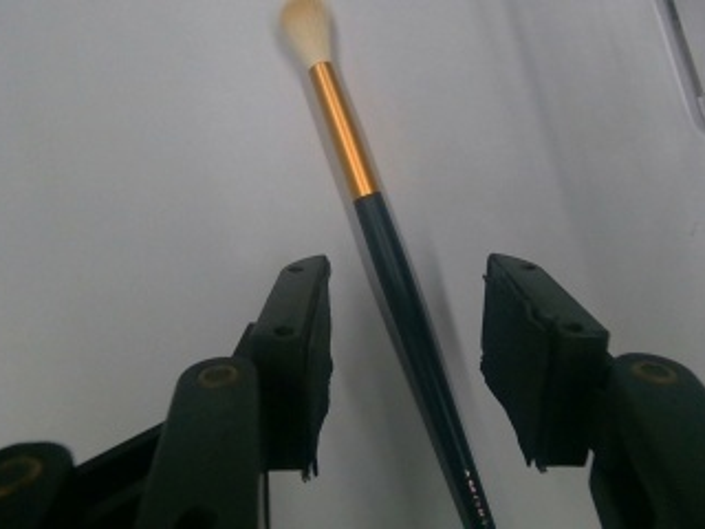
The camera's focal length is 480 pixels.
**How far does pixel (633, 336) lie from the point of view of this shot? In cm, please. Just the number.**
12.3

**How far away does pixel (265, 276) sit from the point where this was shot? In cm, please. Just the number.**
12.8

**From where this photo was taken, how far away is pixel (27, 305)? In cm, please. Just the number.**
13.0

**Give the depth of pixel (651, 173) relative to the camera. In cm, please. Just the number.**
12.4

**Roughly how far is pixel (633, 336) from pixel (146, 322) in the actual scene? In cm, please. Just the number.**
12.9

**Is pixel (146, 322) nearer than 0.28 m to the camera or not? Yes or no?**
yes

